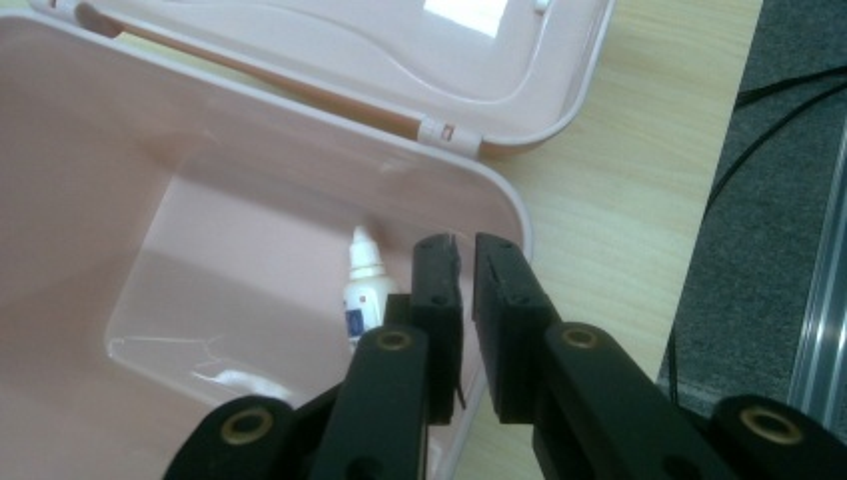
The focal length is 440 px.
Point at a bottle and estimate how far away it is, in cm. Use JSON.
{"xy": [366, 283], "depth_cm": 23.1}
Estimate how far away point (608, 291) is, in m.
0.25
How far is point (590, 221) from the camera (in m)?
0.26
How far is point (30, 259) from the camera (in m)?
0.21
